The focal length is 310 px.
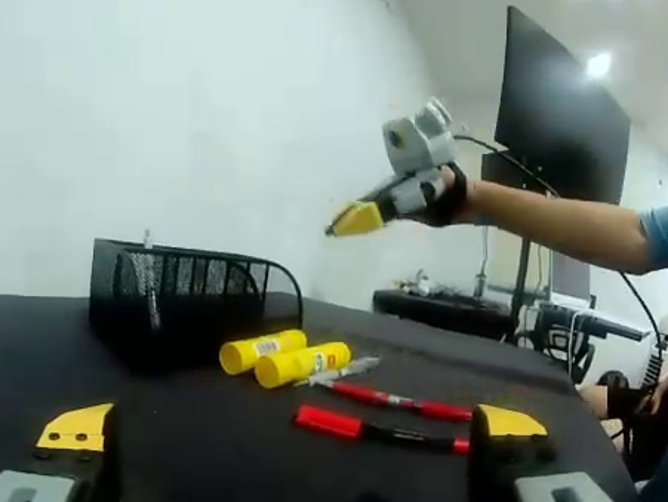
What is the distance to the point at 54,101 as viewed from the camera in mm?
279

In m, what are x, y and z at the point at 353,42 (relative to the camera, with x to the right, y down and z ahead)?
(0.100, -0.792, 0.999)

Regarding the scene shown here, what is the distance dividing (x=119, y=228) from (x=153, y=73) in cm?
28.7

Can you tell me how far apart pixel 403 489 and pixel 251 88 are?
74.6 cm

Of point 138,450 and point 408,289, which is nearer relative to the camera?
point 138,450

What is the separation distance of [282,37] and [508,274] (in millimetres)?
2309

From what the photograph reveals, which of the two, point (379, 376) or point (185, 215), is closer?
point (379, 376)

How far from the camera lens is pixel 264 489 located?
0.117m

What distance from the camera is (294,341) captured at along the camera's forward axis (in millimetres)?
324

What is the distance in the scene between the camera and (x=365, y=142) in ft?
3.737

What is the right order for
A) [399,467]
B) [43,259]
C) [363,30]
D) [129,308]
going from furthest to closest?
[363,30]
[43,259]
[129,308]
[399,467]

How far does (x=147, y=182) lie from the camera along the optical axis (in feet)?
1.518

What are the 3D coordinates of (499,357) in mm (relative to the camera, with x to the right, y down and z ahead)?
(307, 184, 487)

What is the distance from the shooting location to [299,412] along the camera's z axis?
0.195m

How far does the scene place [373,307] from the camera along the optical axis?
142.3 cm

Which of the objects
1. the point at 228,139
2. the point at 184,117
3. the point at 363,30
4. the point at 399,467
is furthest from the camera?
the point at 363,30

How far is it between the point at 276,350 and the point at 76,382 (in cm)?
18.7

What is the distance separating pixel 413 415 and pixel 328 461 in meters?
0.108

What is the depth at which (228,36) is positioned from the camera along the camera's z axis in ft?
1.794

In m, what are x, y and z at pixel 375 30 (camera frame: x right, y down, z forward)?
(0.223, -0.998, 1.156)

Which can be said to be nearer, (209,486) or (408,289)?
(209,486)

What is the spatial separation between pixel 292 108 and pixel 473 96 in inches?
81.79

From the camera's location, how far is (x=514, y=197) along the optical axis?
338 millimetres
